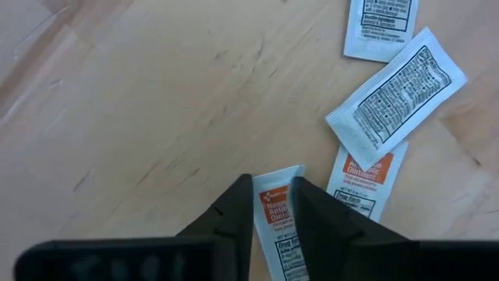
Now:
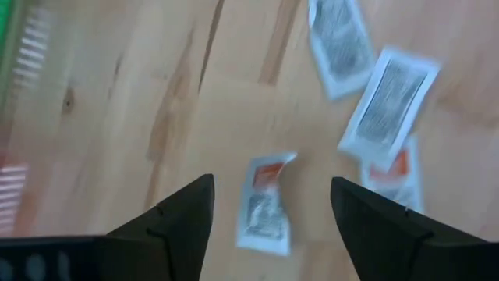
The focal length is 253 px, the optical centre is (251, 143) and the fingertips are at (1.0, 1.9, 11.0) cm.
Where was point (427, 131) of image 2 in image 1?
[421, 143]
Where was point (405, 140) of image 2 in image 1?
[398, 144]
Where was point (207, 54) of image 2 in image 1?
out of view
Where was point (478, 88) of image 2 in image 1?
out of view
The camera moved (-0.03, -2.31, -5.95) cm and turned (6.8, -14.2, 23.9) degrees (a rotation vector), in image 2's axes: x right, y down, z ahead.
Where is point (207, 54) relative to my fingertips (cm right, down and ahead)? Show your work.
Match in image 1: out of view, so can't triangulate
Estimated depth ≈ 15.2 cm
Right of the camera = (x − centre x) × depth / focal length = (207 − 251) × 15.2 / 253 = -2.6 cm
Down from the camera = (y − centre y) × depth / focal length = (54 − 143) × 15.2 / 253 = -5.3 cm
Offset = (right, down, depth) − fingertips = (-2.6, -5.3, 15.2) − (1.0, 1.9, 11.0) = (-3.6, -7.2, 4.2) cm
Between the fingers? no
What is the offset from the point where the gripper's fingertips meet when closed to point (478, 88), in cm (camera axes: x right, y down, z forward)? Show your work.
Match in image 1: out of view, so can't triangulate
Estimated depth ≈ 13.6 cm
Right of the camera = (x − centre x) × depth / focal length = (478 − 251) × 13.6 / 253 = 12.2 cm
Down from the camera = (y − centre y) × depth / focal length = (88 − 143) × 13.6 / 253 = -3.0 cm
Offset = (right, down, depth) − fingertips = (12.2, -3.0, 13.6) − (1.0, 1.9, 11.0) = (11.2, -4.9, 2.6) cm
Between the fingers? no
